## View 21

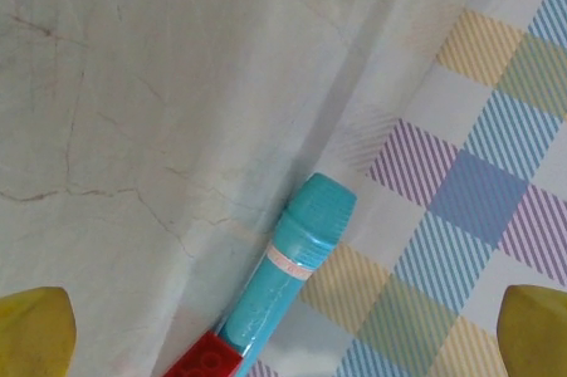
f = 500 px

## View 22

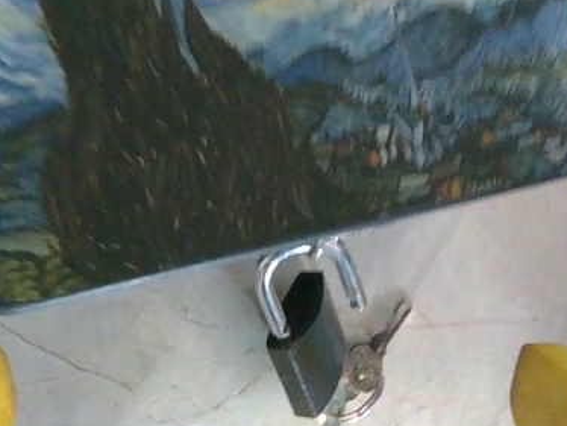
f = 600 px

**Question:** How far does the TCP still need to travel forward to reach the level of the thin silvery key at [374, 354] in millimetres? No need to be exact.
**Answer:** 87 millimetres more.

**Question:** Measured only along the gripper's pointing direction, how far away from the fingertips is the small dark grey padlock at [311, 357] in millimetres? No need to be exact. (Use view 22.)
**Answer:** 56 millimetres forward.

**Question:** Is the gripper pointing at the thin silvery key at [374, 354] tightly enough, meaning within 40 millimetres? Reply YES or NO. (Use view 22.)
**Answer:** NO

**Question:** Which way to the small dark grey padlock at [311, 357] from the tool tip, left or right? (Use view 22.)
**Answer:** Going by the photo, right.

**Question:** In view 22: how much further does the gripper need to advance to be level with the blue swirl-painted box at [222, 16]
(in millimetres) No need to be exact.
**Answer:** Close to 43 millimetres.

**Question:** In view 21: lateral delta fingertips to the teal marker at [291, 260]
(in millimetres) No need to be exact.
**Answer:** That's 8 millimetres right.

